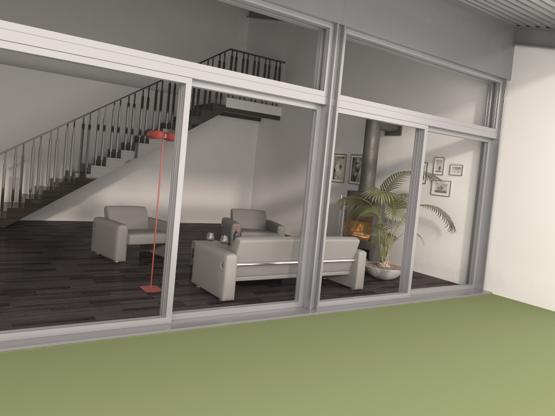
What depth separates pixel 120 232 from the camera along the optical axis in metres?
6.55

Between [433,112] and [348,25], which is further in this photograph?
[433,112]

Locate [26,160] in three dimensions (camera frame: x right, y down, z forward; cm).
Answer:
(-500, -57, 957)

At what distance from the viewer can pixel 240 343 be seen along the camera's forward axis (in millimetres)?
4043

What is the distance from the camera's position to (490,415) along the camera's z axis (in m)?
3.17

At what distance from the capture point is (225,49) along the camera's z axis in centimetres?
1289

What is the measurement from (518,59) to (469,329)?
398 centimetres

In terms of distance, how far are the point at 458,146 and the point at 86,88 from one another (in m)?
7.45

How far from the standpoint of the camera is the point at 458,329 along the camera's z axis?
5021 mm

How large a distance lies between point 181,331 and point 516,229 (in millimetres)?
4894

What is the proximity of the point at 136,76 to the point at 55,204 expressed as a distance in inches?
145

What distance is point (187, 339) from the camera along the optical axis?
403cm

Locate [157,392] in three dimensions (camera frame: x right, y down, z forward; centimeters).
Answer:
(-76, 130, 306)

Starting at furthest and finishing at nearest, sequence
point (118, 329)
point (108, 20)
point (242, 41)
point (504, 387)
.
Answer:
point (242, 41)
point (108, 20)
point (118, 329)
point (504, 387)

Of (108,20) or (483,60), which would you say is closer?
(483,60)

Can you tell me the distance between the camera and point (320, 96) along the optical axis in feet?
16.5

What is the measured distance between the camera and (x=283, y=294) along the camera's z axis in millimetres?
5781

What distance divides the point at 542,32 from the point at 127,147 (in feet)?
25.7

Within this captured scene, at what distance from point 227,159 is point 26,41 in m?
8.62

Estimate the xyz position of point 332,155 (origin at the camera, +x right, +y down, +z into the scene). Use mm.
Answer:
(589, -367, 5141)

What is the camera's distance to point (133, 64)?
393 centimetres

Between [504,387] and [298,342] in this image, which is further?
[298,342]

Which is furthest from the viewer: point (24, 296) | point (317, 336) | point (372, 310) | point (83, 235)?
point (83, 235)
